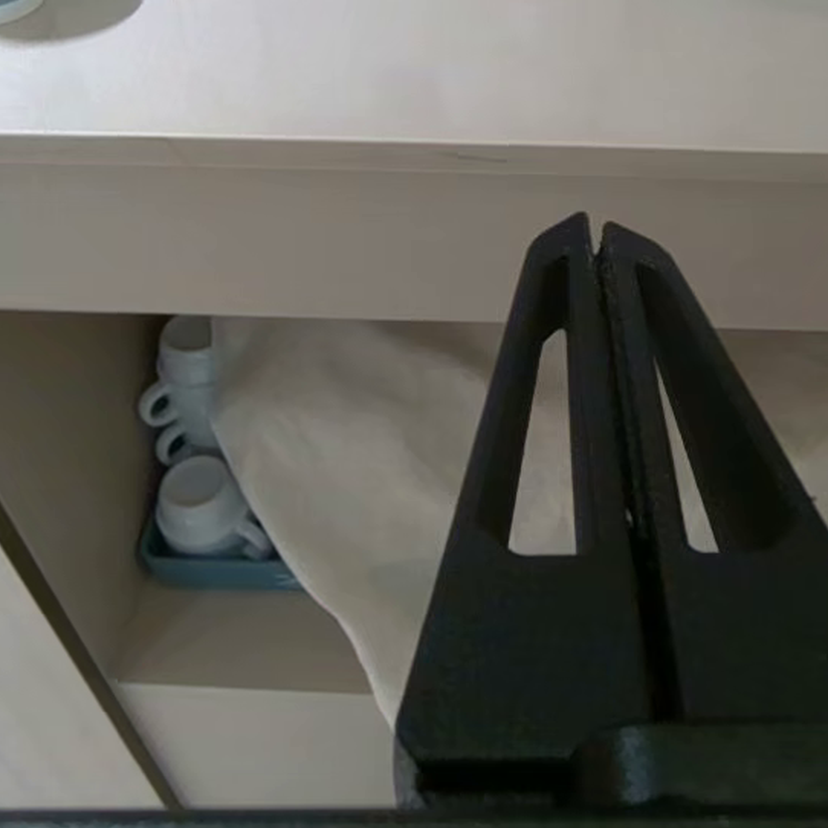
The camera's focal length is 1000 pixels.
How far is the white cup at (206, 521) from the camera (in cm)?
76.2
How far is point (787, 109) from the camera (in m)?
0.407
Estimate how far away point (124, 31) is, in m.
0.456
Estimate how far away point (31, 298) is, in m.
0.462
